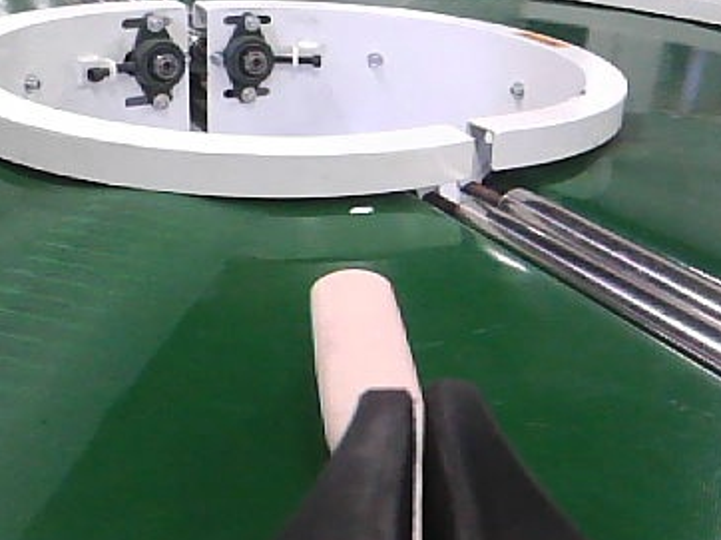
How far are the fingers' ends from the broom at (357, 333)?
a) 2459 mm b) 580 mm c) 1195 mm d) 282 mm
d)
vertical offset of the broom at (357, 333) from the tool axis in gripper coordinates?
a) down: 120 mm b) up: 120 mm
a)
